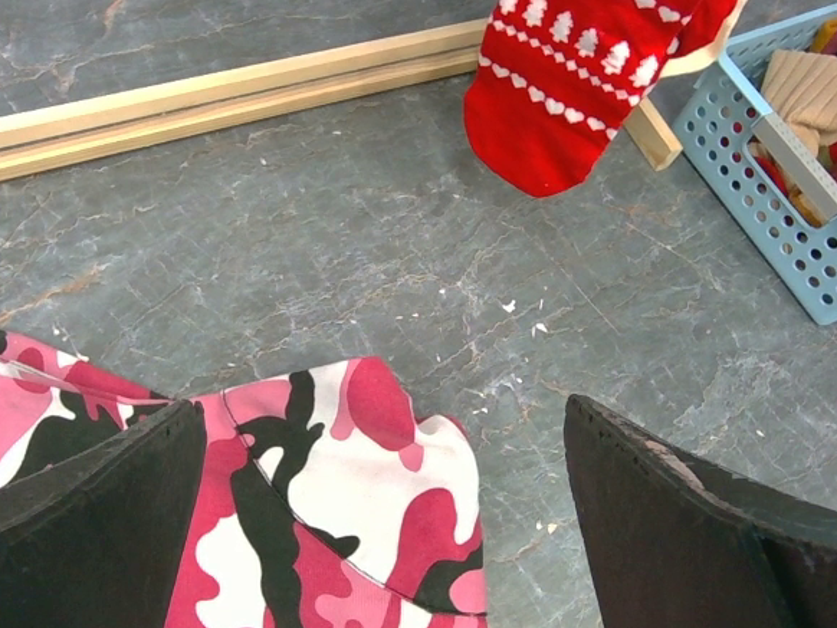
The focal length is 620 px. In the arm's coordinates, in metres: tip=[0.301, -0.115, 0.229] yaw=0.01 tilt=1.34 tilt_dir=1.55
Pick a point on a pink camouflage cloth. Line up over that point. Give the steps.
Pink camouflage cloth: at (332, 585)
Going straight down, the gripper lands at: (341, 530)
Error right in the picture ~ -0.003 m
Error up in the picture ~ -0.027 m
Picture right, in the arm's axes = (cos(yaw), sin(yaw)) = (cos(0.01), sin(0.01)) = (1.000, 0.010)
Picture up, in the arm's axes = (-sin(yaw), cos(yaw)) = (-0.010, 1.000)
Move = error right * picture right + error up * picture up = -0.003 * (1.000, 0.010) + (-0.027) * (-0.010, 1.000) = (-0.003, -0.027) m
Target = tip + move = (0.301, -0.115) + (-0.003, -0.027) = (0.298, -0.142) m
Distance to move = sqrt((-0.003)**2 + (-0.027)**2) = 0.027 m
Lined up already (within 0.02 m)? 0.027 >= 0.02, so no
